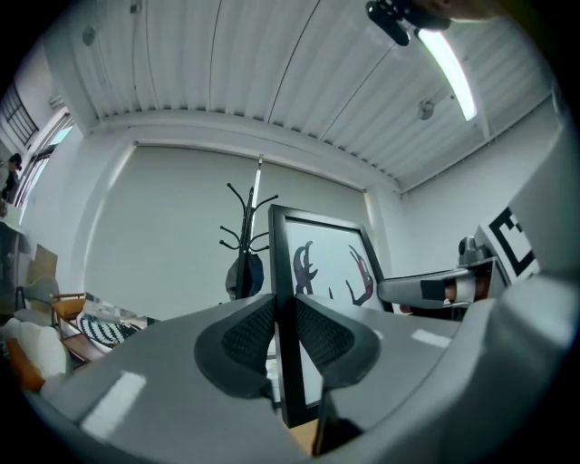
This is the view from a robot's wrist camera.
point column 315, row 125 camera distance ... 145 cm.
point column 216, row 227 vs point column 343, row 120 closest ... Point column 216, row 227.
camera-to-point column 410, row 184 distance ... 202 cm.
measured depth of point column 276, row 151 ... 152 cm.
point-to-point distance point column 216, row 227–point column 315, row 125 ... 166 cm.
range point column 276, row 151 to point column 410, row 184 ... 252 cm.
